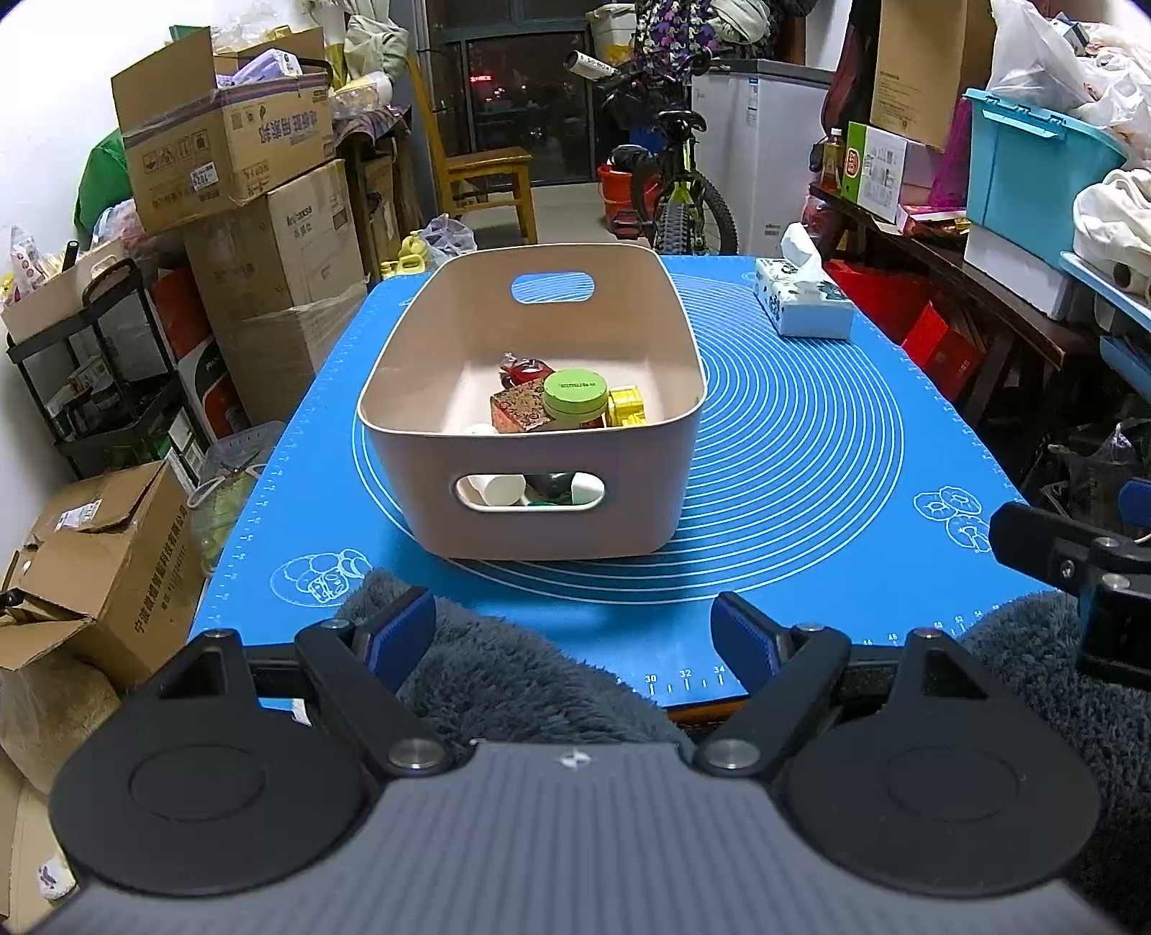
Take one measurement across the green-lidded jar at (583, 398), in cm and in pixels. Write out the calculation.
Physical size ≈ 4.9 cm
Edge pixels: (542, 398), (608, 398)
Apparent size = 608 − 542 = 66 px
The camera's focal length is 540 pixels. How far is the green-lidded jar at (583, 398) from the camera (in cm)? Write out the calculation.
Distance = focal length × physical size ÷ apparent size = 540 × 4.9 ÷ 66 = 40.1 cm
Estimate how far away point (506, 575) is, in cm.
34.6
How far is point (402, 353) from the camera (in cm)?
37.2
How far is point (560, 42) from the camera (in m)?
2.44
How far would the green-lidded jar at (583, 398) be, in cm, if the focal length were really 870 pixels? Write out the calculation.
Distance = focal length × physical size ÷ apparent size = 870 × 4.9 ÷ 66 = 64.6 cm
